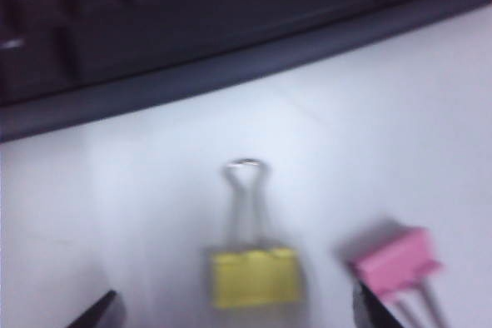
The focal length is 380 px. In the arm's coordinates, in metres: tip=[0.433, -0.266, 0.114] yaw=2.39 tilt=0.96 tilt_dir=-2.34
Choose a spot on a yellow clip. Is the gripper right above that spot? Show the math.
Yellow clip: pixel (254, 277)
Where the gripper would land: (239, 301)
Offset right in the picture ≈ 0.004 m
Offset up in the picture ≈ 0.007 m
Picture right, in the arm's axes = (cos(yaw), sin(yaw)) = (cos(2.39), sin(2.39)) = (-0.731, 0.683)
Picture up, in the arm's axes = (-sin(yaw), cos(yaw)) = (-0.683, -0.731)
Move = offset right · picture right + offset up · picture up = 0.004 · (-0.731, 0.683) + 0.007 · (-0.683, -0.731) = (-0.008, -0.002) m
New position = tip + move = (0.433, -0.266) + (-0.008, -0.002) = (0.425, -0.268) m
Length of the move = √((-0.008)² + (-0.002)²) = 0.008 m
Lined up (within 0.02 m)? 0.008 < 0.02, so yes
